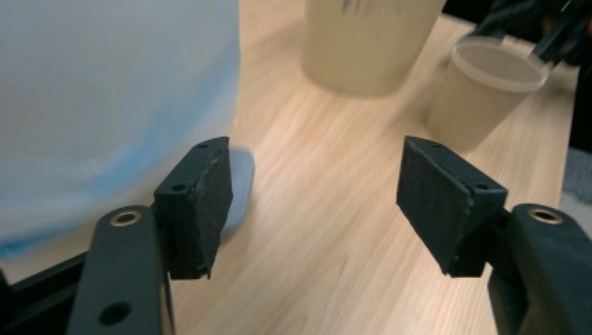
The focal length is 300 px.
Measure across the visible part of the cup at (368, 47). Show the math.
Physical size ~ 12.1 cm
Endpoints: (303, 47), (420, 47)
Apparent size = 420 - 303 = 117 px
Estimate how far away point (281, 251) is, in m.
0.214
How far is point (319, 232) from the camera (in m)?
0.227
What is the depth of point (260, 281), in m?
0.200
